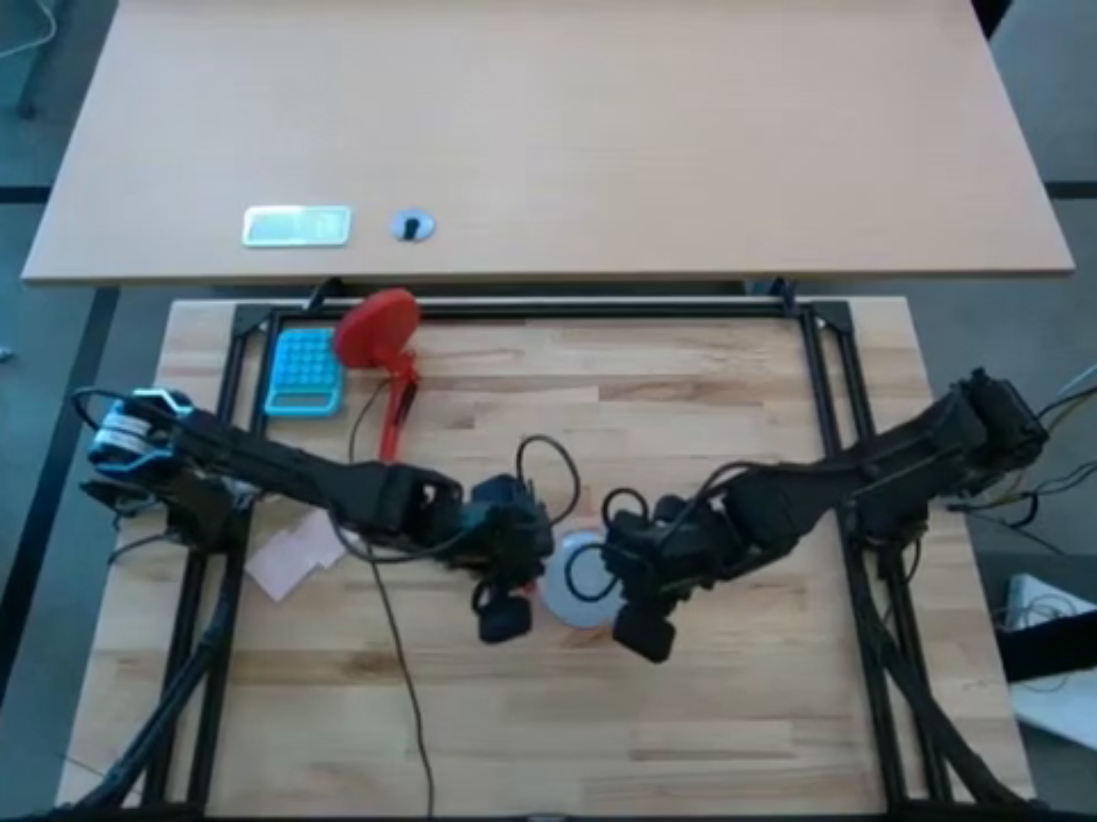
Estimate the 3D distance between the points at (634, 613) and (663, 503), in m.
0.143
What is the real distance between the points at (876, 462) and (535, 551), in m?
0.333
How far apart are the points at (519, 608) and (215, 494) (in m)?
0.421
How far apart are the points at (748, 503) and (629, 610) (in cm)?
18.0
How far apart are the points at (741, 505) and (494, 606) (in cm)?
28.5
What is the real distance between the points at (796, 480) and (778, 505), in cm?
2.9
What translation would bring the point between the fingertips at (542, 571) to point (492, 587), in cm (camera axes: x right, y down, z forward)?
-5.7, -0.1, -8.3
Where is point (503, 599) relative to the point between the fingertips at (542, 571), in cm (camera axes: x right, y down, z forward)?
-4.3, 0.5, -10.7
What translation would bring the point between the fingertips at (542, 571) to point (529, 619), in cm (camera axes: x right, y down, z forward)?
-1.7, 2.6, -11.2
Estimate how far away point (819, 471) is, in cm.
64.3
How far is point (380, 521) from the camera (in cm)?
67.2
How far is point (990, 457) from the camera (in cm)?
65.1
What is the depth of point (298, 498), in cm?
68.0
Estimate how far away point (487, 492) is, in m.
0.843
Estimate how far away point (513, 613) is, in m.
0.756
